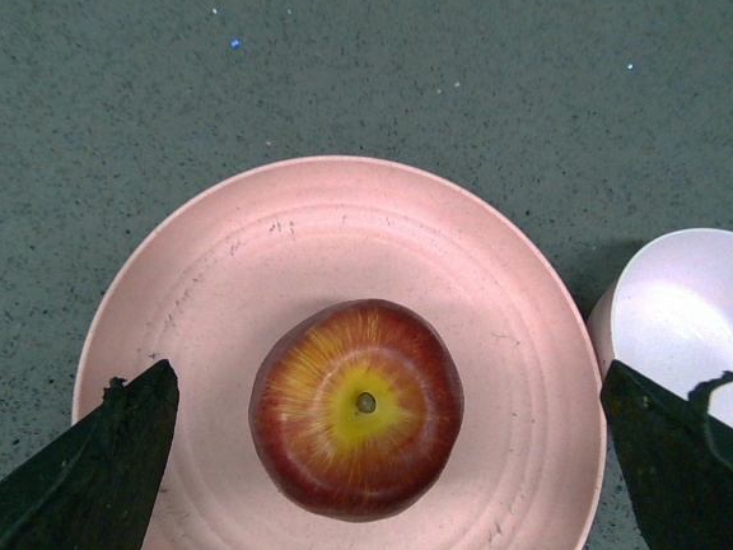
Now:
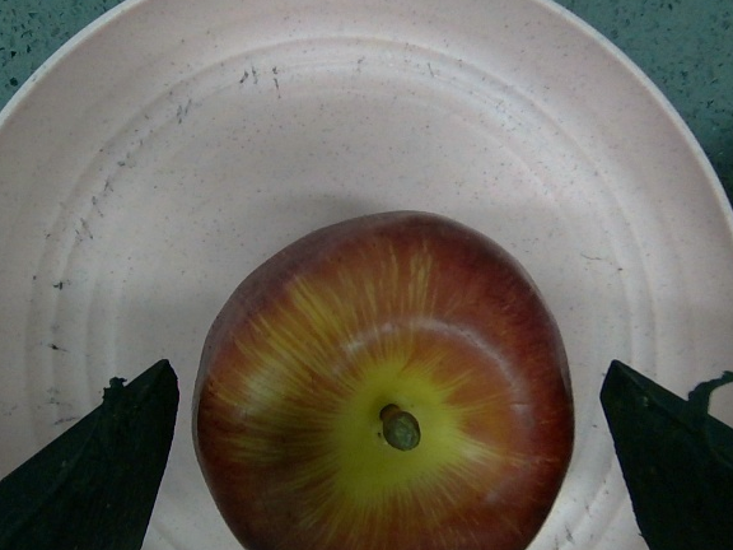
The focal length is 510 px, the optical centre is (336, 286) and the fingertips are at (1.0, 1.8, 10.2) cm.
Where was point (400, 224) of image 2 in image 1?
[363, 302]
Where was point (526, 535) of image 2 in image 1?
[435, 460]
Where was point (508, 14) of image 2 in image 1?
[431, 190]
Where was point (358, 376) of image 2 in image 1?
[343, 375]
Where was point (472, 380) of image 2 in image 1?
[400, 376]
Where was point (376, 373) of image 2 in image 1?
[352, 374]
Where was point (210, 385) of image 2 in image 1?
[267, 384]
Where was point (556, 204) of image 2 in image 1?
[473, 302]
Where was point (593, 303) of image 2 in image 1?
[503, 366]
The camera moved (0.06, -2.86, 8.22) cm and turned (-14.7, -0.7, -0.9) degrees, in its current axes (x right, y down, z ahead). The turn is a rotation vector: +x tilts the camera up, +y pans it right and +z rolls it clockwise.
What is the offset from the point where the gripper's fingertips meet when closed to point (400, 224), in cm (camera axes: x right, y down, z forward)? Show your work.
Same point in image 1: (363, 302)
Lens distortion: small
Without the rotation = (363, 302) rotated by (14.7, 0.7, 0.9) degrees = (371, 170)
Shift in y = 170 - 224 = -54 px
Pixels from centre = 170 - 286 = -116 px
Depth = (focal length * move down - pixels from centre * move ahead) / shift = (510 * (-2.86) - (-116) * 8.22) / (-54) = (-1458.6 - (-953.52)) / (-54) = -505.08 / (-54) = 9.4 cm
Right of the camera = (x - centre x) * depth / focal length = (400 - 336) * 9.4 / 510 = 1.2 cm
Down from the camera = (y - centre y) * depth / focal length = (224 - 286) * 9.4 / 510 = -1.1 cm
From the fingertips = (right, down, depth) - fingertips = (1.2, -1.1, 9.4) - (1.0, 1.8, 10.2) = (0.2, -2.9, -0.8) cm
Between the fingers? no
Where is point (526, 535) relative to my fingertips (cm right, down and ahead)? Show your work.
Same point in image 1: (435, 460)
Lens distortion: small
Without the rotation = (435, 460) rotated by (14.7, 0.7, 0.9) degrees = (435, 325)
Shift in y = 325 - 535 = -210 px
Pixels from centre = 325 - 286 = 39 px
Depth = (focal length * move down - pixels from centre * move ahead) / shift = (510 * (-2.86) - 39 * 8.22) / (-210) = (-1458.6 - 320.58) / (-210) = -1779.18 / (-210) = 8.5 cm
Right of the camera = (x - centre x) * depth / focal length = (526 - 336) * 8.5 / 510 = 3.2 cm
Down from the camera = (y - centre y) * depth / focal length = (535 - 286) * 8.5 / 510 = 4.2 cm
From the fingertips = (right, down, depth) - fingertips = (3.2, 4.2, 8.5) - (1.0, 1.8, 10.2) = (2.2, 2.4, -1.7) cm
Between the fingers? maybe
